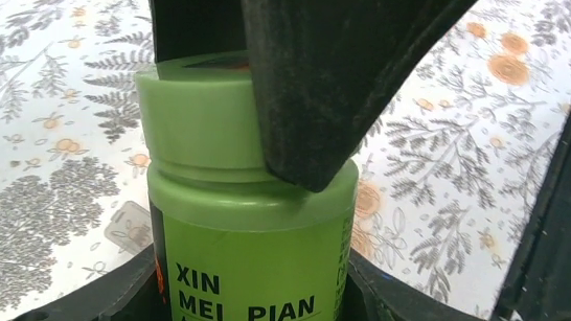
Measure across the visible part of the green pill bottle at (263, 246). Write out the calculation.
True span ≈ 4.5 cm
Opposite edges: (156, 258), (350, 238)
Apparent span = √((350 - 156)² + (258 - 238)²) = 195 px
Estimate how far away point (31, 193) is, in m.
0.292
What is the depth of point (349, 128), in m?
0.066
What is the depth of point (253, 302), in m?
0.086
